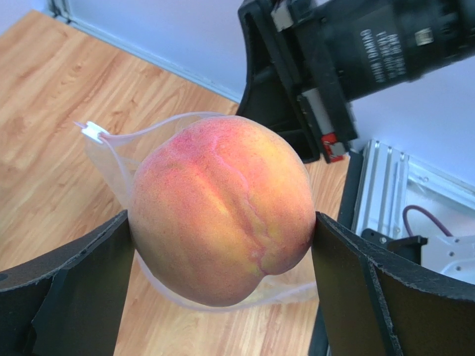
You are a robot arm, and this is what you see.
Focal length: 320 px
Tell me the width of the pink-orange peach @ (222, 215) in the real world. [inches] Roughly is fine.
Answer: Roughly 3 in.
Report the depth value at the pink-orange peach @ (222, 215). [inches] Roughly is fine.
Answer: Roughly 4 in.
